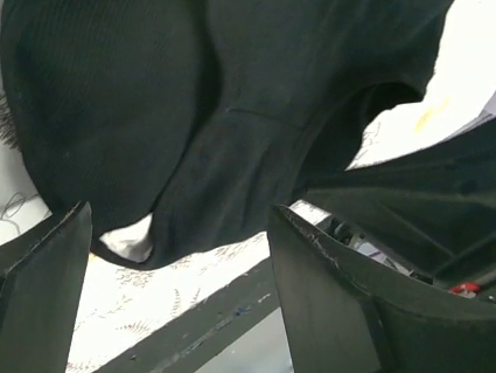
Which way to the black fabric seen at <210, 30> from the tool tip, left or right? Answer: Right
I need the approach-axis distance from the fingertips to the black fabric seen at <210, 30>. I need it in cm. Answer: Approx. 4.8 cm
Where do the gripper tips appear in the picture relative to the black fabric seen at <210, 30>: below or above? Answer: Below
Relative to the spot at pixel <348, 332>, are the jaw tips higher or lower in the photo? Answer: Higher
